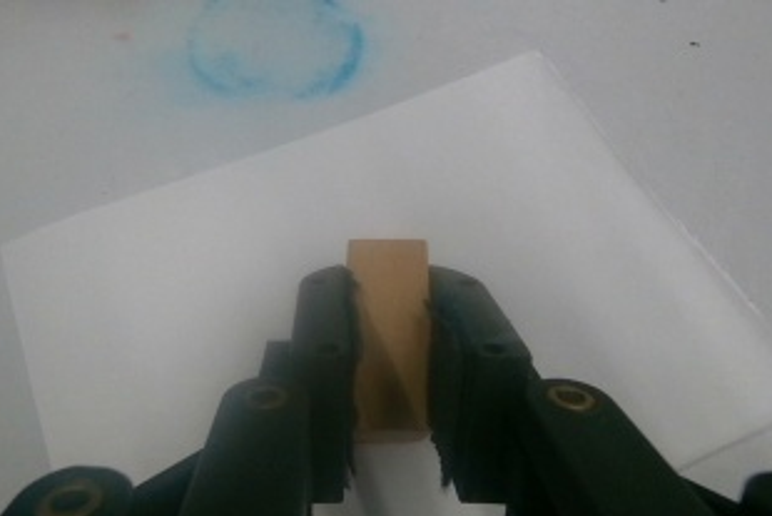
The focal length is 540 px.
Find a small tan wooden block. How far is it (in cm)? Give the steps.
Location: (384, 262)
Opposite edges: (388, 240), (388, 439)
Size in pixels = 439 - 240 = 199 px
Physical size ≈ 3.6 cm
Distance from the camera = focal length * physical size / size in pixels = 540 * 3.6 / 199 = 9.8 cm
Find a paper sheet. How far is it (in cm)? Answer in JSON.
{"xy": [476, 168], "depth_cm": 13.5}
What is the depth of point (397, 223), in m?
0.129
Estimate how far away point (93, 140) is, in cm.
13.7
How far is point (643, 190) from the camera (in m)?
0.133
